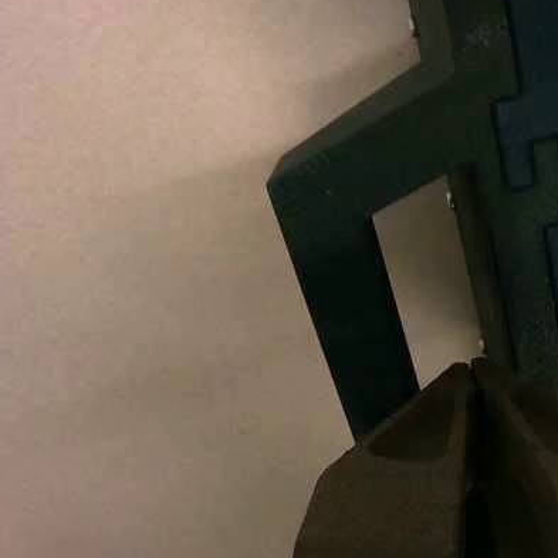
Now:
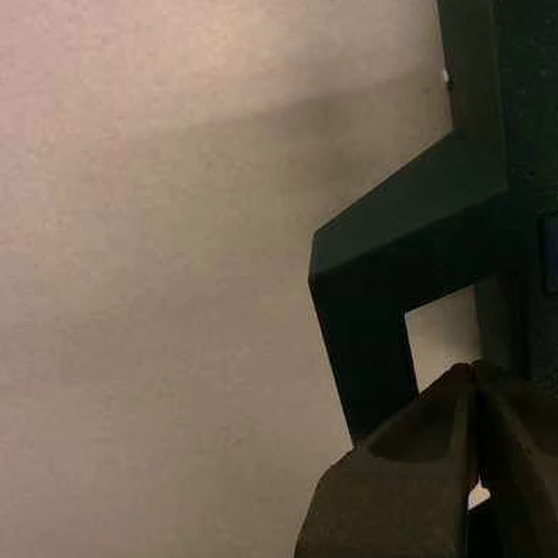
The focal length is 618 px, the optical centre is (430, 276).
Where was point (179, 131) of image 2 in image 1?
[162, 106]
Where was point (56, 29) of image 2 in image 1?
[41, 13]
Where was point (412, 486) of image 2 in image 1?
on the gripper
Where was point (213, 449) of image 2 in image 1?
[218, 442]
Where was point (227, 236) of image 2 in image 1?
[215, 211]
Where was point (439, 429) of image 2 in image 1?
on the gripper
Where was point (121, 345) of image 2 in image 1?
[120, 333]
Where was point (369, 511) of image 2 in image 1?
on the gripper
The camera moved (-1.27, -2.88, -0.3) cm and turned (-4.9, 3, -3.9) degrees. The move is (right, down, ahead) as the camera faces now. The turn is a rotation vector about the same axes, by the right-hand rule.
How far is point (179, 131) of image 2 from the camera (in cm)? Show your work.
In image 1: (162, 106)
Lens distortion: small
Without the rotation = (162, 106) rotated by (4.9, -3, 3.9) degrees = (129, 22)
Shift in y = 22 - 131 = -109 px
Pixels from centre = 22 - 276 = -254 px
Depth = (focal length * move down - pixels from centre * move ahead) / shift = (618 * (-2.88) - (-254) * (-0.3)) / (-109) = (-1779.84 - 76.2) / (-109) = -1856.04 / (-109) = 17.0 cm
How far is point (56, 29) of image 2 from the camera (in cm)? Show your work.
In image 1: (41, 13)
Lens distortion: too large to triangulate
Depth by eye ~ 15.3 cm
